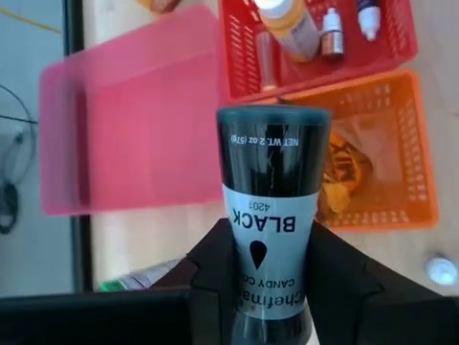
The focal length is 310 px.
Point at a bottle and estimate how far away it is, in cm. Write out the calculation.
Location: (287, 19)
Opposite edges: (272, 35), (311, 16)
Span in the image = √((311 - 272)² + (35 - 16)²) = 43 px
Physical span ≈ 3.3 cm
Distance from the camera = focal length · physical span / span in the image = 310 · 3.3 / 43 = 23.8 cm
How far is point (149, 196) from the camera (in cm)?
37.5
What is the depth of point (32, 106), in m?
1.914
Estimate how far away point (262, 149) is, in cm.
7.8
